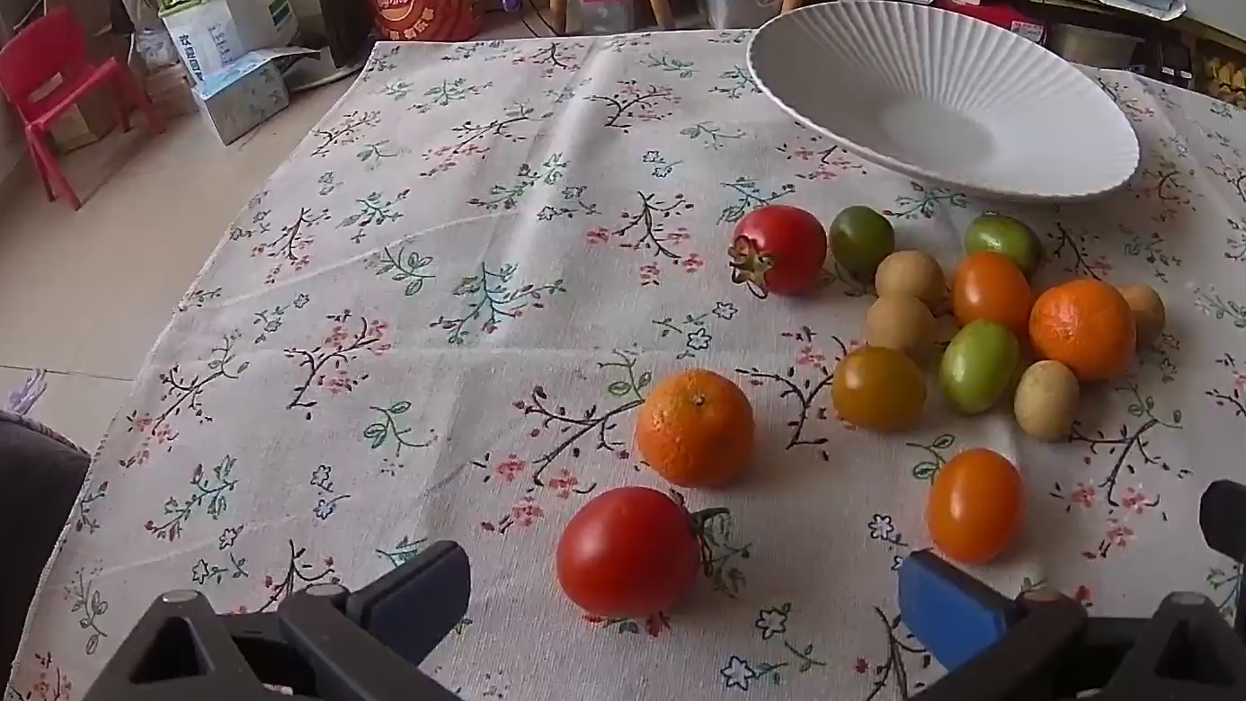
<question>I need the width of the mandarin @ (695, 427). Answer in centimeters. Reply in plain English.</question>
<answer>From the image, the width of the mandarin @ (695, 427) is estimated at 3.6 cm.</answer>
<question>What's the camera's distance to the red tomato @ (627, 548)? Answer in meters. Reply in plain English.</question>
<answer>The red tomato @ (627, 548) sits 0.167 m from the camera.</answer>
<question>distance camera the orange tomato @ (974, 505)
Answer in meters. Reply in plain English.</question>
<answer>From the lens, the orange tomato @ (974, 505) is about 0.179 m away.</answer>
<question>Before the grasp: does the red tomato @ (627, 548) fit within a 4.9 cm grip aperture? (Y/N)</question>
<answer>Y.</answer>
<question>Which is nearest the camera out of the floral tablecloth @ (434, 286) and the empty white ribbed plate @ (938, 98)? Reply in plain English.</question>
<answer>Of the empty white ribbed plate @ (938, 98) and the floral tablecloth @ (434, 286), the one nearer the lens is the floral tablecloth.</answer>
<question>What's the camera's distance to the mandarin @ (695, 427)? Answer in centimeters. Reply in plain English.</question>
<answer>The camera sees the mandarin @ (695, 427) at a depth of 19.7 cm.</answer>
